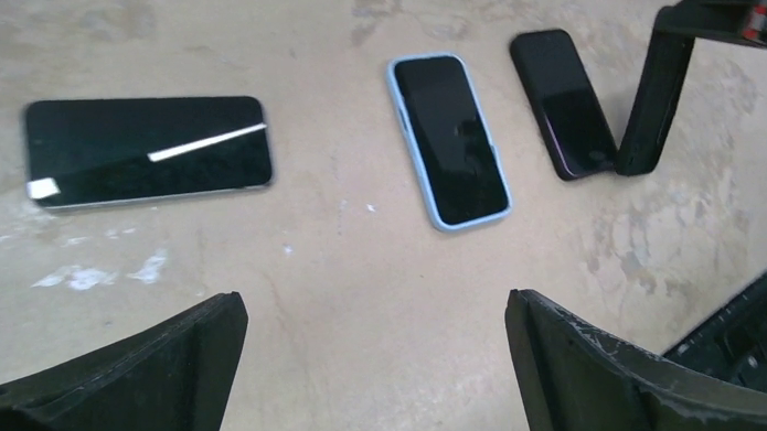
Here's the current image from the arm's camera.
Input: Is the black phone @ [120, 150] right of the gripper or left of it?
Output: Left, that's it.
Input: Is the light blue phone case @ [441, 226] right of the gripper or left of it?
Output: Right, that's it.
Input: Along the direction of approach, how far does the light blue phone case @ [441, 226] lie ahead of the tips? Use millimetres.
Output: 168 mm more.
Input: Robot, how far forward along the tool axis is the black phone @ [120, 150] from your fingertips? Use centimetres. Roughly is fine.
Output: 16 cm more.
